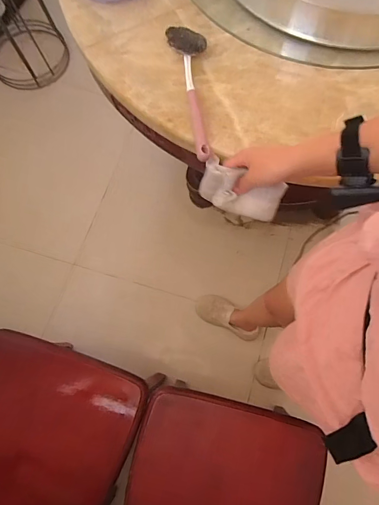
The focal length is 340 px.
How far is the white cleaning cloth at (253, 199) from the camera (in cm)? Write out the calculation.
Edges: (201, 178), (278, 207)
Actual size ≈ 12.5 cm
Size in pixels = sqrt((278 - 201)^2 + (207 - 178)^2) = 82 px
Depth = focal length * actual size / size in pixels = 340 * 12.5 / 82 = 51.8 cm
